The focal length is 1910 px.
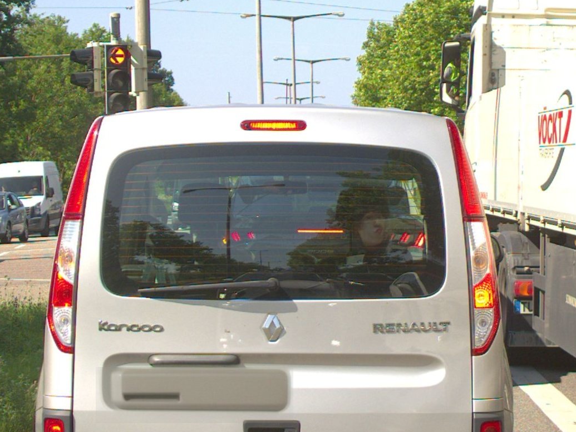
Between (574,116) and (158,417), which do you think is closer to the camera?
(158,417)

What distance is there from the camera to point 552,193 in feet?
44.9

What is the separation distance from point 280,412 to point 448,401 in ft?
2.00

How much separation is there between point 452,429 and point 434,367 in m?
0.22

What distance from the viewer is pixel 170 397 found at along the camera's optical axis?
688cm

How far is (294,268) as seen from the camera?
289 inches

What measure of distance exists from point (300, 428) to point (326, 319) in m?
0.39

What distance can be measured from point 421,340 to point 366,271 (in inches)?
64.6

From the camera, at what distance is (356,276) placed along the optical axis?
8.31 meters

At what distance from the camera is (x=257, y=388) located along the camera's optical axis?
6747 mm

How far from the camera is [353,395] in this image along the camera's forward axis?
6672 mm

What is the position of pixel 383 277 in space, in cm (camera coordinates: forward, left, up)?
(835, -42, -27)

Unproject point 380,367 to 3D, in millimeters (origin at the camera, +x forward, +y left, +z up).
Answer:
(6689, -324, -529)

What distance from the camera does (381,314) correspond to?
6671 mm

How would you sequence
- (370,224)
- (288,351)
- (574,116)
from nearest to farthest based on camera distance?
(288,351) < (370,224) < (574,116)

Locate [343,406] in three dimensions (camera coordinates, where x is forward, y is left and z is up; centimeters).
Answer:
(664, -19, -66)

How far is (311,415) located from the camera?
6.70 meters

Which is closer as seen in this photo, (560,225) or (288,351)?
(288,351)

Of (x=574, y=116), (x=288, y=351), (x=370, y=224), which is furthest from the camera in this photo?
(x=574, y=116)

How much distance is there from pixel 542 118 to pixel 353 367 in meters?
7.95

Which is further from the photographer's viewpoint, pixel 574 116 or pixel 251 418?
pixel 574 116

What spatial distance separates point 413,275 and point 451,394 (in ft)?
2.58

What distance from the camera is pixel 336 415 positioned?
273 inches
